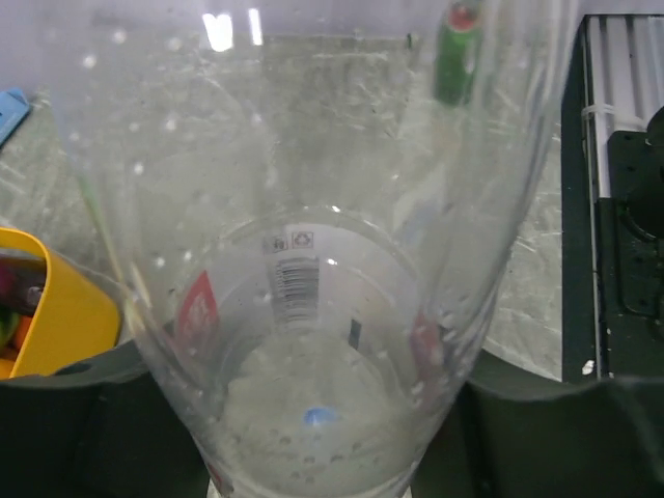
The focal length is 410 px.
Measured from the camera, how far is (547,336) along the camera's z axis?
1.149ft

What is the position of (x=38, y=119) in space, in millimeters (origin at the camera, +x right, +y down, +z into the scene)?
(-403, -182, 555)

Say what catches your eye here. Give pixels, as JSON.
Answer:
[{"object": "bottle", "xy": [332, 260]}]

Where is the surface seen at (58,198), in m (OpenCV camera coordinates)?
(-0.331, -0.064, 0.489)

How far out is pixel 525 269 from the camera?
379 millimetres

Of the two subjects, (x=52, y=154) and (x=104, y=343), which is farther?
(x=52, y=154)

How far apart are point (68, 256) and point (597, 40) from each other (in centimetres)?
67.2

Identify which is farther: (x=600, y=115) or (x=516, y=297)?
(x=600, y=115)

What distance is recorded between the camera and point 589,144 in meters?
0.43

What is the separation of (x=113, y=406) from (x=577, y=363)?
1.243 ft

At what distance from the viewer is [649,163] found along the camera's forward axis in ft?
1.33

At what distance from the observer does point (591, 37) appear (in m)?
0.49

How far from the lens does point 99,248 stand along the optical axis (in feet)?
1.47

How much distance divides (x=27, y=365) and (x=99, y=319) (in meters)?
0.09

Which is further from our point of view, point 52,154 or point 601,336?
point 52,154

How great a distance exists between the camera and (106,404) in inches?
2.39

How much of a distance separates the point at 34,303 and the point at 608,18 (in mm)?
696

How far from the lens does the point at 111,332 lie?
38.1cm
